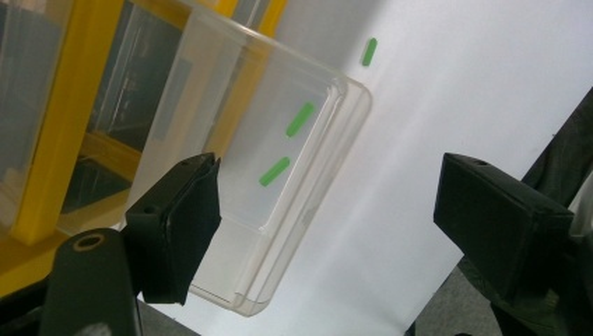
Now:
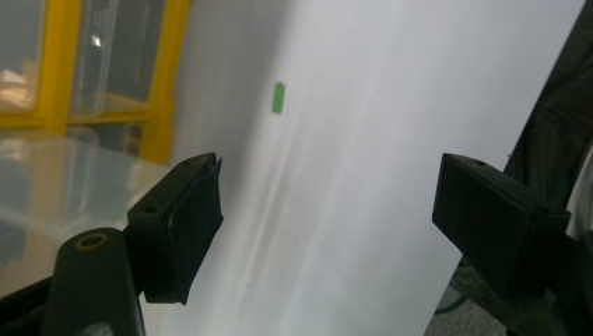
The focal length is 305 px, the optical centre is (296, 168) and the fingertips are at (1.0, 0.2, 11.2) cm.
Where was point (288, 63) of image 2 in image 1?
[383, 23]
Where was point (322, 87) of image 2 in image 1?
[410, 49]
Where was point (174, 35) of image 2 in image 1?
out of view
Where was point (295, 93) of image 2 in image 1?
[385, 50]
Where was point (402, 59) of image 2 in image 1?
[485, 37]
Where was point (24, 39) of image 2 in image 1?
out of view
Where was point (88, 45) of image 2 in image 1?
out of view
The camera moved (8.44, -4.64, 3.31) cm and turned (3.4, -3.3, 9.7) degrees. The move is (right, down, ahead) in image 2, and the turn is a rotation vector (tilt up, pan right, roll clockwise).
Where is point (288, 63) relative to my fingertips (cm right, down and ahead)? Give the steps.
In image 1: (383, 23)
Lens distortion: small
Corrected for the turn = (383, 23) rotated by (-3.4, 3.3, -9.7) degrees = (375, 29)
Disparity in x = 375 - 288 = 87 px
Pixels from centre = 375 - 296 = 79 px
Depth = (focal length · move right - pixels from centre · move ahead) / disparity = (305 · 8.44 - 79 · 3.31) / 87 = (2574.2 - 261.49) / 87 = 2312.71 / 87 = 26.6 cm
Right of the camera = (x - centre x) · depth / focal length = (288 - 296) · 26.6 / 305 = -0.7 cm
Down from the camera = (y - centre y) · depth / focal length = (63 - 168) · 26.6 / 305 = -9.2 cm
From the fingertips = (right, down, depth) - fingertips = (-0.7, -9.2, 26.6) - (1.0, 0.2, 11.2) = (-1.7, -9.4, 15.4) cm
Would closing now pinch that exact spot? no
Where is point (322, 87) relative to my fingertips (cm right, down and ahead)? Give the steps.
In image 1: (410, 49)
Lens distortion: small
Corrected for the turn = (410, 49) rotated by (-3.4, 3.3, -9.7) degrees = (407, 48)
Disparity in x = 407 - 322 = 85 px
Pixels from centre = 407 - 296 = 111 px
Depth = (focal length · move right - pixels from centre · move ahead) / disparity = (305 · 8.44 - 111 · 3.31) / 85 = (2574.2 - 367.41) / 85 = 2206.79 / 85 = 26.0 cm
Right of the camera = (x - centre x) · depth / focal length = (322 - 296) · 26.0 / 305 = 2.2 cm
Down from the camera = (y - centre y) · depth / focal length = (87 - 168) · 26.0 / 305 = -6.9 cm
From the fingertips = (right, down, depth) - fingertips = (2.2, -6.9, 26.0) - (1.0, 0.2, 11.2) = (1.2, -7.1, 14.8) cm
Would closing now pinch that exact spot? no
